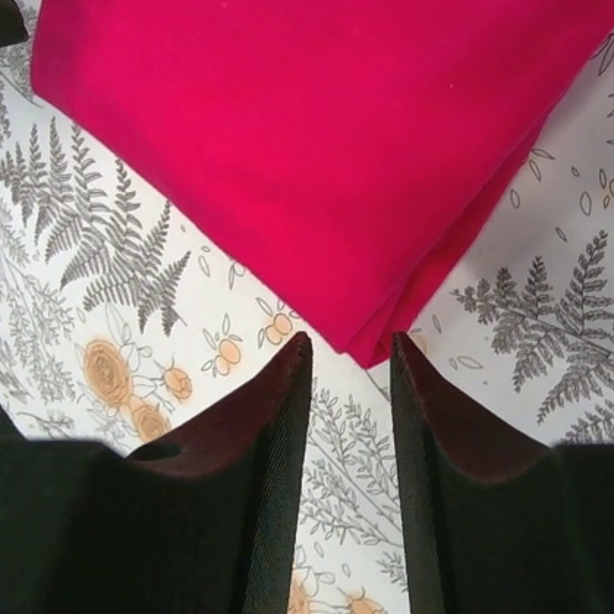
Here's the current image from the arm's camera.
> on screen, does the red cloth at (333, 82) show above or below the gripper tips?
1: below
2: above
2
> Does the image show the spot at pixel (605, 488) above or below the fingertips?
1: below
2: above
1
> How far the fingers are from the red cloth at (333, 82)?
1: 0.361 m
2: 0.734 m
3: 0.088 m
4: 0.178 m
3
